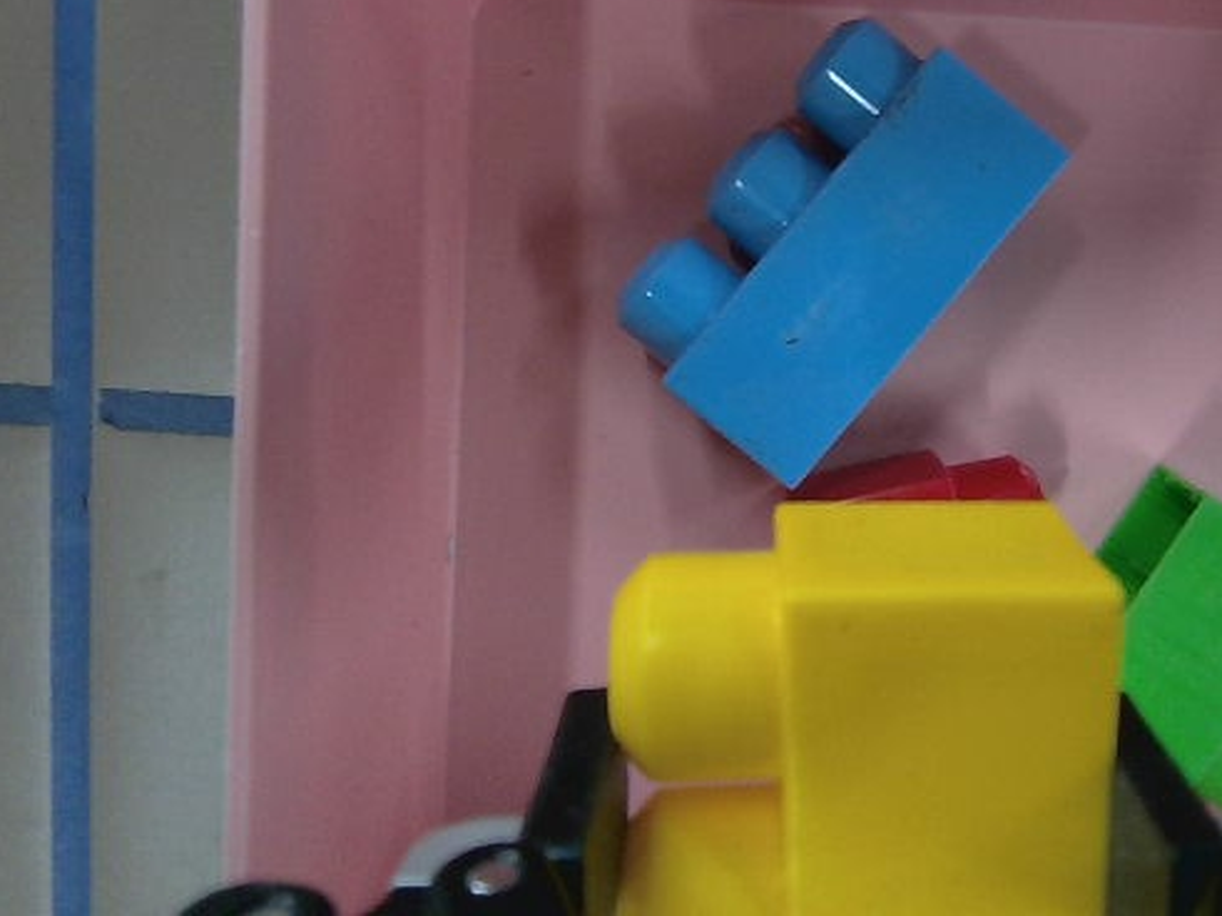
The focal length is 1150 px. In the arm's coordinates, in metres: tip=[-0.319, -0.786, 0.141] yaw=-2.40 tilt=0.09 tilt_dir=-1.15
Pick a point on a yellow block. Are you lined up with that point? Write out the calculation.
Yellow block: pixel (917, 693)
Going straight down, the gripper lands at: (862, 737)
Gap right in the image: about 0.003 m
Gap up in the image: about 0.019 m
Image right, in the arm's axes = (cos(yaw), sin(yaw)) = (cos(-2.40), sin(-2.40)) = (-0.737, -0.675)
Image up, in the arm's axes = (-sin(yaw), cos(yaw)) = (0.675, -0.737)
Move = gap right * image right + gap up * image up = 0.003 * (-0.737, -0.675) + 0.019 * (0.675, -0.737) = (0.011, -0.016) m
New position = tip + move = (-0.319, -0.786) + (0.011, -0.016) = (-0.308, -0.802) m
Distance to move = sqrt(0.011^2 + (-0.016)^2) = 0.019 m
Lined up (within 0.02 m)? 0.019 < 0.02, so yes
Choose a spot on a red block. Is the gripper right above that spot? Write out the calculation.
Red block: pixel (932, 479)
Going straight down, the gripper lands at: (862, 737)
Gap right in the image: about 0.025 m
Gap up in the image: about 0.019 m
Image right, in the arm's axes = (cos(yaw), sin(yaw)) = (cos(-2.40), sin(-2.40)) = (-0.737, -0.675)
Image up, in the arm's axes = (-sin(yaw), cos(yaw)) = (0.675, -0.737)
Move = gap right * image right + gap up * image up = 0.025 * (-0.737, -0.675) + 0.019 * (0.675, -0.737) = (-0.006, -0.031) m
New position = tip + move = (-0.319, -0.786) + (-0.006, -0.031) = (-0.325, -0.817) m
Distance to move = sqrt((-0.006)^2 + (-0.031)^2) = 0.032 m
Lined up (within 0.02 m)? 0.032 >= 0.02, so no
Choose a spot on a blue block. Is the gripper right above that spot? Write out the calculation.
Blue block: pixel (869, 285)
Going straight down, the gripper lands at: (862, 737)
Gap right in the image: about 0.012 m
Gap up in the image: about 0.062 m
Image right, in the arm's axes = (cos(yaw), sin(yaw)) = (cos(-2.40), sin(-2.40)) = (-0.737, -0.675)
Image up, in the arm's axes = (-sin(yaw), cos(yaw)) = (0.675, -0.737)
Move = gap right * image right + gap up * image up = 0.012 * (-0.737, -0.675) + 0.062 * (0.675, -0.737) = (0.033, -0.054) m
New position = tip + move = (-0.319, -0.786) + (0.033, -0.054) = (-0.286, -0.840) m
Distance to move = sqrt(0.033^2 + (-0.054)^2) = 0.063 m
Lined up (within 0.02 m)? 0.063 >= 0.02, so no
